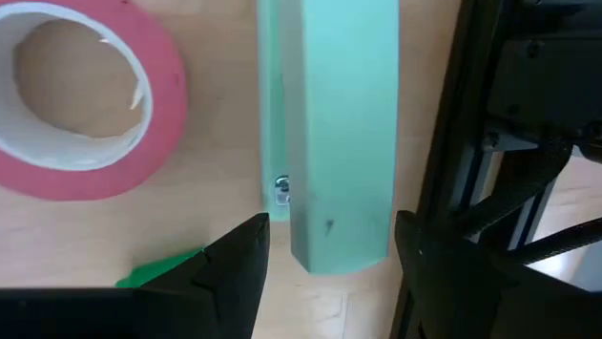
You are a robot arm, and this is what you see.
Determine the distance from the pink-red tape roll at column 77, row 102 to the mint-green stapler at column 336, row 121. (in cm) Estimated: 8.4 cm.
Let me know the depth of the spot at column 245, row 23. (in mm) The depth is 108 mm.
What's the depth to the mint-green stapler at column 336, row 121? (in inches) Roughly 3.6 in from the viewpoint.
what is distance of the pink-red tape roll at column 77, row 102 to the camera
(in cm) About 10.0 cm.
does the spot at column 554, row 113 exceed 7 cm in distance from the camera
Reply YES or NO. YES.
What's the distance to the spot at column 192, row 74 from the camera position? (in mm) Close to 108 mm.
